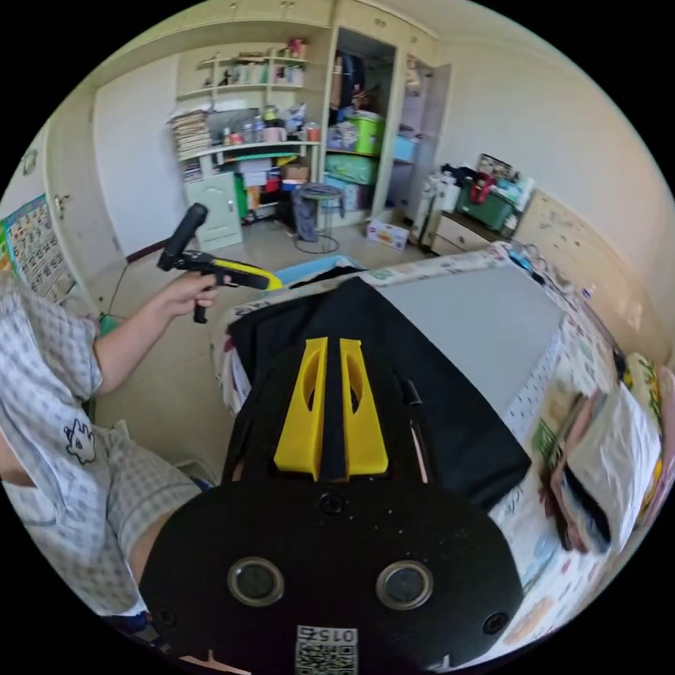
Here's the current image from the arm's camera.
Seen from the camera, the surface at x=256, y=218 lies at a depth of 2277 millimetres.
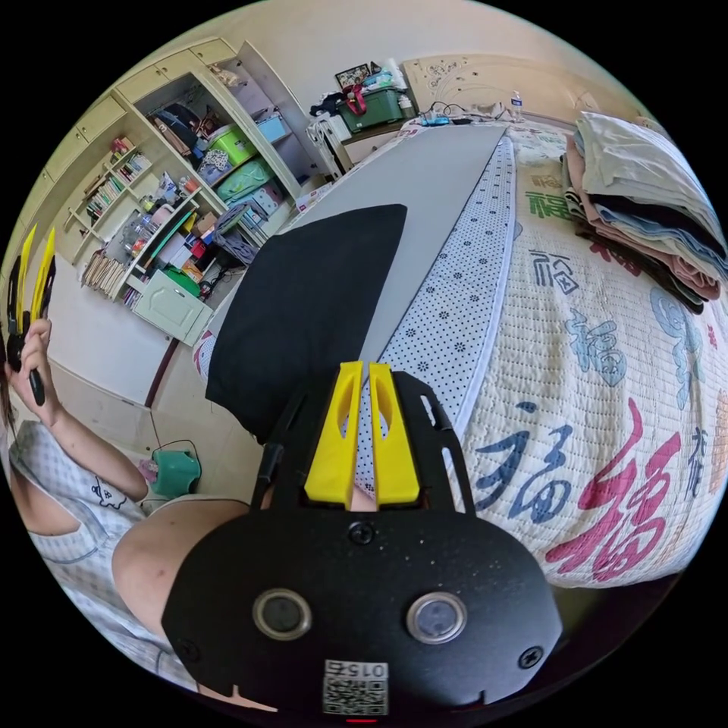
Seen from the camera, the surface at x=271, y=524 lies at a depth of 45 millimetres.
